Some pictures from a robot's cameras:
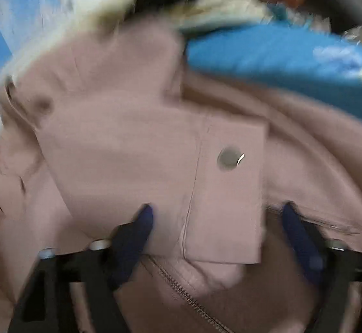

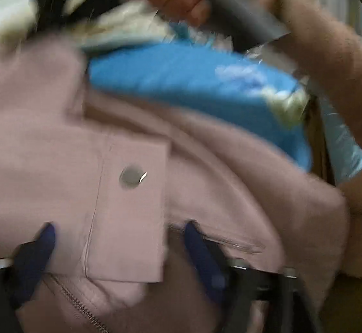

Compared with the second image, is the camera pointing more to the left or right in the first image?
left
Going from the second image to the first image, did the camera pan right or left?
left
